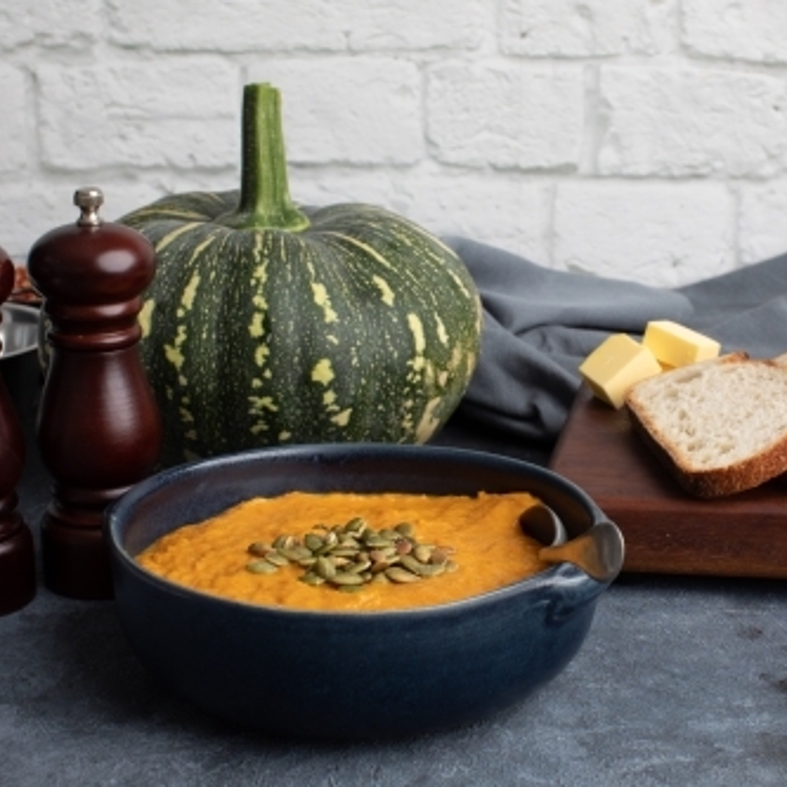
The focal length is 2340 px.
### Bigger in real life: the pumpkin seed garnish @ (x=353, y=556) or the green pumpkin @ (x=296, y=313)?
the green pumpkin

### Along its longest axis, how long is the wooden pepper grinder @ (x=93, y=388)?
about 16.9 cm

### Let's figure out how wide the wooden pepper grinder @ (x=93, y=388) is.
about 4.3 cm

